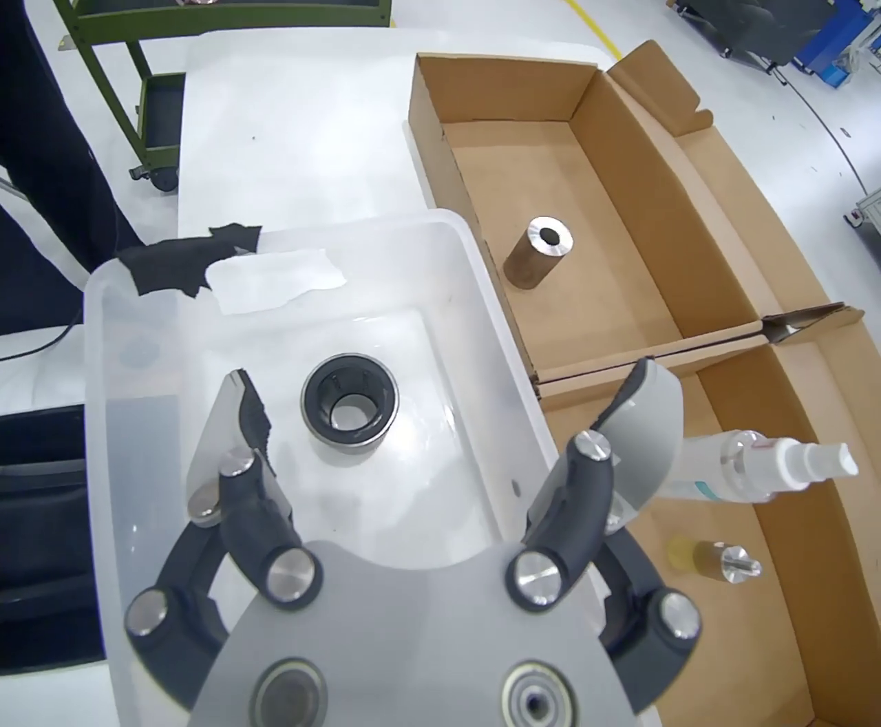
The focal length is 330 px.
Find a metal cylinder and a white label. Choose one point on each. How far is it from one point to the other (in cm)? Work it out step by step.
Metal cylinder: pixel (537, 251), depth ≈ 25.4 cm
White label: pixel (277, 279), depth ≈ 19.5 cm
Gap in the image plane ≈ 17.9 cm
Depth gap = 25.4 - 19.5 = 5.9 cm
Straight-line distance = √(gap in the image plane² + depth gap²) = √(17.9² + 5.9²) = 18.8 cm
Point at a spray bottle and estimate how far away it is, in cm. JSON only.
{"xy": [758, 463], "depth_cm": 15.3}
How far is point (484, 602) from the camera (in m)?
0.06
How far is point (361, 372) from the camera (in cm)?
18.9
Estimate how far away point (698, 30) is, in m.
2.32
